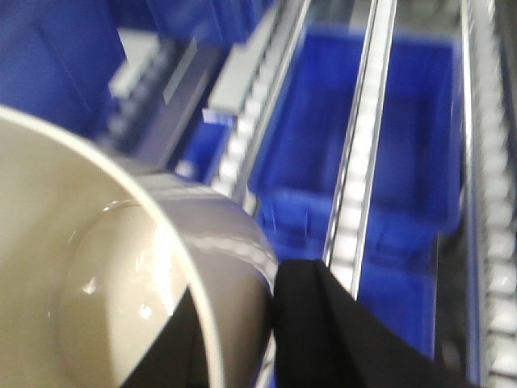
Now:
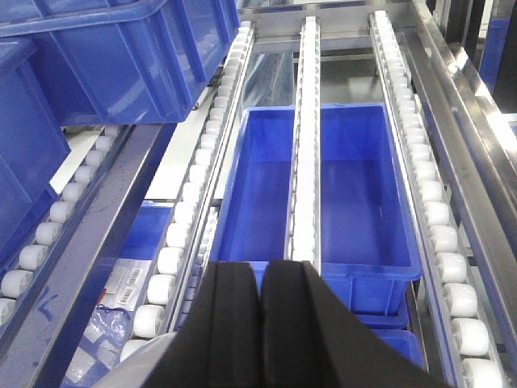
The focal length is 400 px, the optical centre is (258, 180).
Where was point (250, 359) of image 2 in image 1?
on the gripper
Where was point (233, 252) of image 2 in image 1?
[270, 177]
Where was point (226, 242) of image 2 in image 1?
[266, 167]
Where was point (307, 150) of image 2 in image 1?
[372, 99]
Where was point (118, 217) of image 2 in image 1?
[177, 144]
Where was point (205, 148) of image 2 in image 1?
[265, 79]
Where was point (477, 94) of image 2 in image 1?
out of view
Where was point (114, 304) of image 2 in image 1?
hidden
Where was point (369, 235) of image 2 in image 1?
[408, 180]
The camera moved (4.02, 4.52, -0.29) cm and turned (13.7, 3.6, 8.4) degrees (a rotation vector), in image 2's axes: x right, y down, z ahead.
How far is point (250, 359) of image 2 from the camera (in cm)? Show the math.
In image 1: it moves with the camera, so can't triangulate
Estimated depth ≈ 7.7 cm
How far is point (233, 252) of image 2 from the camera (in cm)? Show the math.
In image 1: (270, 177)
Lens distortion: small
With the camera's turn undone = (270, 177) rotated by (-13.7, -3.6, -8.4) degrees = (251, 274)
Parallax in y = 274 - 252 = 22 px
Pixels from centre = 274 - 180 = 94 px
Depth = (focal length * move down - pixels from centre * move ahead) / parallax = (400 * 4.52 - 94 * (-0.29)) / 22 = (1808 - (-27.26)) / 22 = 1835.26 / 22 = 83.4 cm
